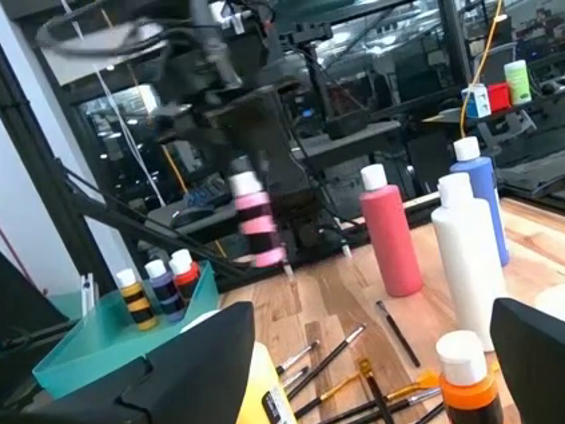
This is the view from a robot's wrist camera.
Query: Is the dark blue bottle at (469, 162) more or less of a hazard to an arm working on the left side of the view than to one on the right?
Result: less
Query: If the orange-and-black striped bottle at (469, 383) tows the pink bottle at (382, 209) behind it, which way is the pair heading in the image, left or right?
Result: right
Query: If the arm swaps the places of the pink bottle at (382, 209) and the dark blue bottle at (469, 162), which way does the pink bottle at (382, 209) travel in the image, left or right?
Result: right
Query: If the dark blue bottle at (469, 162) were perfectly sharp in this shot, would any blur on the orange-and-black striped bottle at (469, 383) come from it being in front of the focus or behind the focus?
Result: in front of the focus
